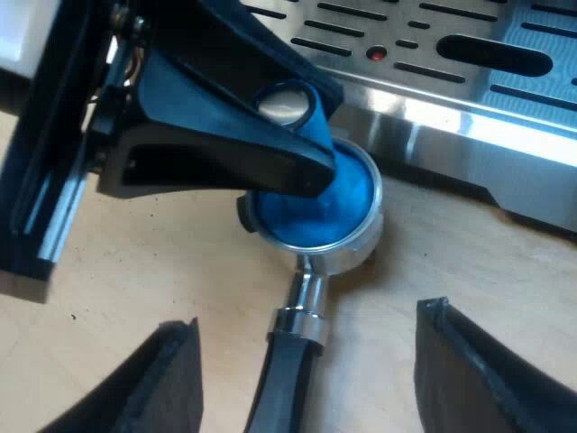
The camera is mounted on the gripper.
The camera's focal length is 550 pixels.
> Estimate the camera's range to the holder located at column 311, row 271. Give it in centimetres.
24.3 centimetres
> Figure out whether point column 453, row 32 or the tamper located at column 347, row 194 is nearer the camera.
the tamper located at column 347, row 194
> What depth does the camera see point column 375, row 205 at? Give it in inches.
8.8 inches
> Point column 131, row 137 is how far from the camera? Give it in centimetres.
15.3 centimetres
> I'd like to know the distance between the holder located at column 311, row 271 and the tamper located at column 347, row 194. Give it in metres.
0.042 metres
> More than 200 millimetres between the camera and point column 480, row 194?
yes
